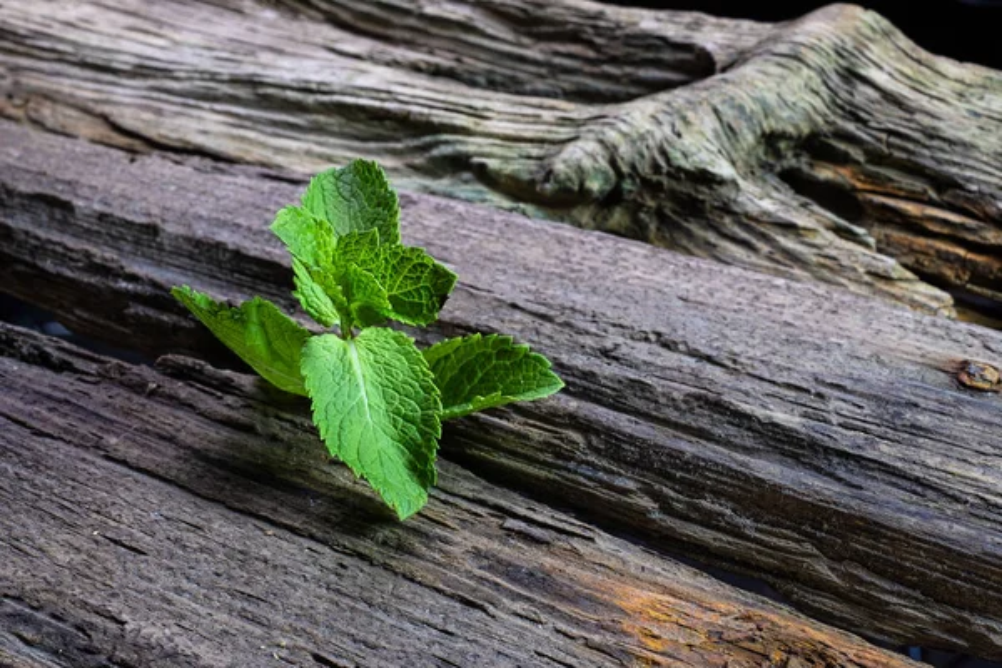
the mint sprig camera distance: 369 millimetres
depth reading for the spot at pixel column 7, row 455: 385 millimetres
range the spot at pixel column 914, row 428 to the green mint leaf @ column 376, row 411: 130 millimetres
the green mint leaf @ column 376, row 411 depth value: 357 millimetres
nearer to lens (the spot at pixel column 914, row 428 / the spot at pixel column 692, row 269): the spot at pixel column 914, row 428
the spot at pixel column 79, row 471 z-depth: 381 millimetres
